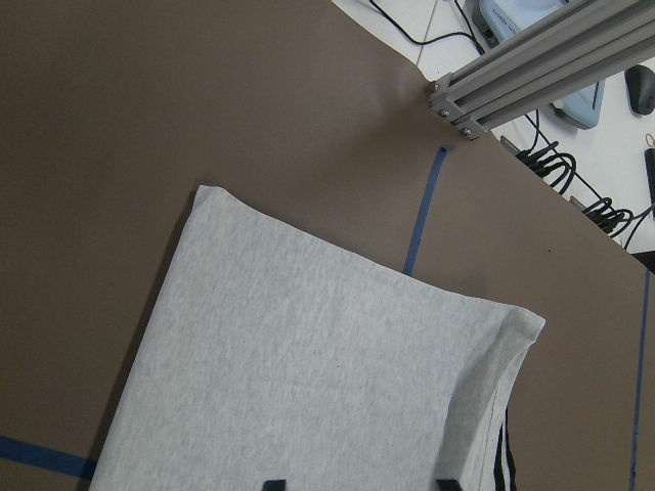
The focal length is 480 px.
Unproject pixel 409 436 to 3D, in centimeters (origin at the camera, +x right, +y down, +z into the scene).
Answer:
(6.7, 15.4, 38.9)

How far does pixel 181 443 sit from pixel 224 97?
23.9cm

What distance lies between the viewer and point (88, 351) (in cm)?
27.6

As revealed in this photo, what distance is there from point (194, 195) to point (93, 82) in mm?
94

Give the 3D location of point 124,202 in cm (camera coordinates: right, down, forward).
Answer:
(-12.8, -2.9, 30.0)

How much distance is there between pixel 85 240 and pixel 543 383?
1.486 ft

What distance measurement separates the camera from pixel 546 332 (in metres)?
0.514

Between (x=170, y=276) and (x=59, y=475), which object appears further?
(x=170, y=276)

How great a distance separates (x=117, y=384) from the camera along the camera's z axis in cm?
28.2

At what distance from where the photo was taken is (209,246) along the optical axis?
12.66 inches

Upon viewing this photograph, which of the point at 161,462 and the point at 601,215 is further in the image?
the point at 601,215

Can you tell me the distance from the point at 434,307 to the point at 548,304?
178 millimetres

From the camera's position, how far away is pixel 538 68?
38.0cm

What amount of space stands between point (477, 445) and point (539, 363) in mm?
128

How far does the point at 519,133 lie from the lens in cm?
71.8

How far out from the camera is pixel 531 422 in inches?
18.77

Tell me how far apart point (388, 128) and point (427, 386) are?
0.232m

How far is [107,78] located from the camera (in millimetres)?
308

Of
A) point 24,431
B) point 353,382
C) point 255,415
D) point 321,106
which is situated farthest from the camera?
point 321,106

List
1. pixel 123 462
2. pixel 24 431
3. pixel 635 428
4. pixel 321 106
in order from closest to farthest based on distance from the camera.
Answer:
pixel 24 431
pixel 123 462
pixel 321 106
pixel 635 428

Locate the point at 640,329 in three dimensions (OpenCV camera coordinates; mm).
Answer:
(412, 108, 626)

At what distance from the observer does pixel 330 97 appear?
405mm
